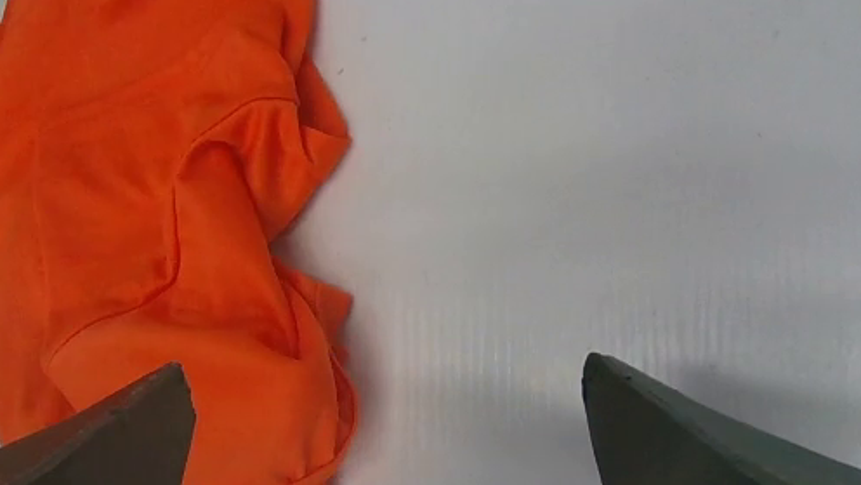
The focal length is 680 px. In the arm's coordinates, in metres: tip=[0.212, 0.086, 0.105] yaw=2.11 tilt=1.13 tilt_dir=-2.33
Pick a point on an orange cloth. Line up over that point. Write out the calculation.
Orange cloth: at (143, 126)
Where the gripper would land: (528, 386)
Gap right in the picture ~ -0.178 m
Gap up in the picture ~ 0.127 m
Picture right, in the arm's axes = (cos(yaw), sin(yaw)) = (cos(2.11), sin(2.11)) = (-0.513, 0.858)
Picture up, in the arm's axes = (-sin(yaw), cos(yaw)) = (-0.858, -0.513)
Move = gap right * picture right + gap up * picture up = -0.178 * (-0.513, 0.858) + 0.127 * (-0.858, -0.513) = (-0.018, -0.218) m
Target = tip + move = (0.212, 0.086) + (-0.018, -0.218) = (0.194, -0.132) m
Distance to move = sqrt((-0.018)**2 + (-0.218)**2) = 0.219 m
Lined up already (within 0.02 m)? 0.219 >= 0.02, so no
